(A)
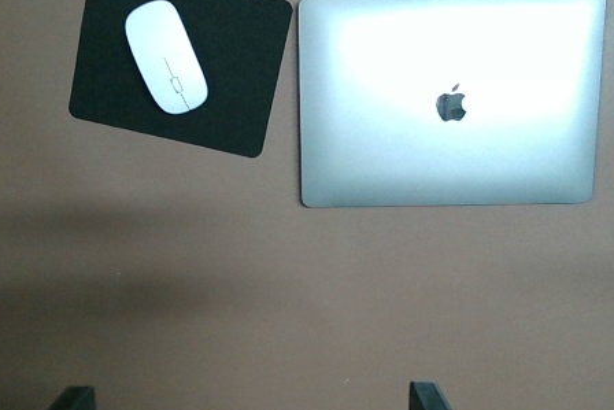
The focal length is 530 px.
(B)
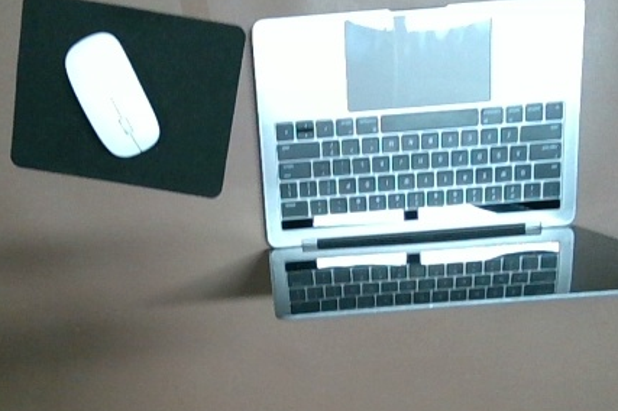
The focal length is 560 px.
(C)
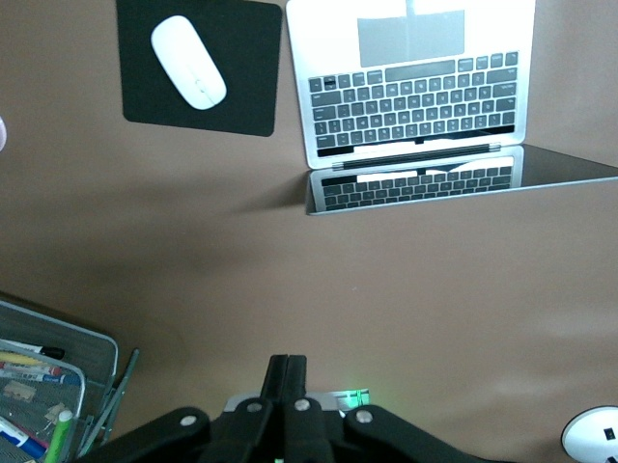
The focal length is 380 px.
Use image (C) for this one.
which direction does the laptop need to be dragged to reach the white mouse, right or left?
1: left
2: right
1: left

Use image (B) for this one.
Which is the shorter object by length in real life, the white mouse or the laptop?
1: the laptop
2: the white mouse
2: the white mouse

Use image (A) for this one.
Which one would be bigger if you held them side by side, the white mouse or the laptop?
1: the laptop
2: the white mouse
1: the laptop

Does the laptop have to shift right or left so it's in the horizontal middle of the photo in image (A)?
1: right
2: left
2: left

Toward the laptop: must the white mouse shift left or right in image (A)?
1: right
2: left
1: right

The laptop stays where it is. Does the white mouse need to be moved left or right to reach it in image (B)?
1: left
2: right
2: right

